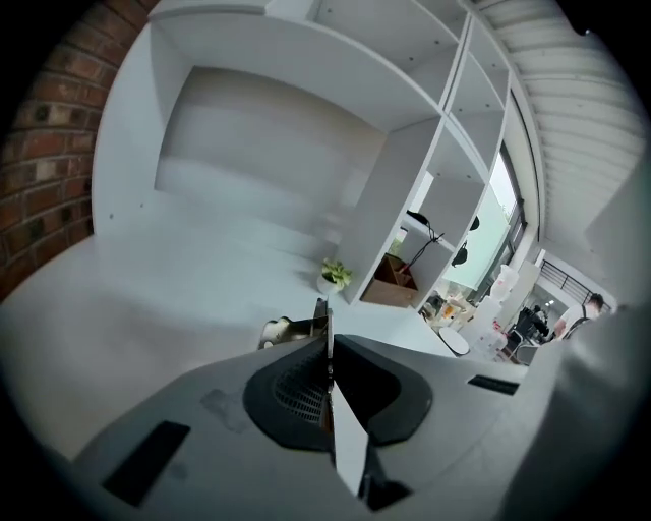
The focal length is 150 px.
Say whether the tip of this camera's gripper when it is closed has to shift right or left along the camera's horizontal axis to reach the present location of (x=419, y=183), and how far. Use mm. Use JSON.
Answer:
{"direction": "right", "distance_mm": 183}

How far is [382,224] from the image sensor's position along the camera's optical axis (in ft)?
1.122

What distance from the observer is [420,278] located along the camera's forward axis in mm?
486

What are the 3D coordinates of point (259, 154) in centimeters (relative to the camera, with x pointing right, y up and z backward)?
(-23.3, 36.4, -43.9)

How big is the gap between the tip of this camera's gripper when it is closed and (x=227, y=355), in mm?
164

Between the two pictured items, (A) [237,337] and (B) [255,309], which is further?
(B) [255,309]

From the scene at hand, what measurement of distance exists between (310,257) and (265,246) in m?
0.160

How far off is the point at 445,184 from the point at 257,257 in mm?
686

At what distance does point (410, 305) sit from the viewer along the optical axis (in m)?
0.487

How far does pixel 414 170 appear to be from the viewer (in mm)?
277

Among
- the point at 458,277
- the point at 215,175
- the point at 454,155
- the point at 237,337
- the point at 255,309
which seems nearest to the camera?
the point at 237,337

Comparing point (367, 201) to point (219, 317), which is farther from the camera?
point (367, 201)

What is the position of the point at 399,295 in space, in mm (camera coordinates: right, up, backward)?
(206, -102, -417)

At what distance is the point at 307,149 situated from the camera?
469mm

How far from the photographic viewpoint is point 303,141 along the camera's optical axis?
454 mm

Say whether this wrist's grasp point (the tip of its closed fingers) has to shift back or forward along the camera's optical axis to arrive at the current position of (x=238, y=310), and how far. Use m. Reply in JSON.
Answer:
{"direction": "forward", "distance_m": 0.123}

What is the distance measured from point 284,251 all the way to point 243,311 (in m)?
0.299

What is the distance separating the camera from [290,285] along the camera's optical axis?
361 millimetres

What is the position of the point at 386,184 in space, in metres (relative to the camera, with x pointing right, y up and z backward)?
(0.150, 0.197, -0.362)

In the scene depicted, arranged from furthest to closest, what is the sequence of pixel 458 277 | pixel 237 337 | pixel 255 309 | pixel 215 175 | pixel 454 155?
pixel 458 277, pixel 215 175, pixel 454 155, pixel 255 309, pixel 237 337

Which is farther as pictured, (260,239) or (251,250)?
(260,239)

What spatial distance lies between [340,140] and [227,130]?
1.303 feet

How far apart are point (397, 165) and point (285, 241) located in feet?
1.314

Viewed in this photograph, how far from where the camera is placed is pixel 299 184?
0.522m

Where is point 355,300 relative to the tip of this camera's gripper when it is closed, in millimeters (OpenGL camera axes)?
(61, -48, -267)

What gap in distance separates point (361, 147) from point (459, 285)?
7.772 feet

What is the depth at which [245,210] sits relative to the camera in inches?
20.15
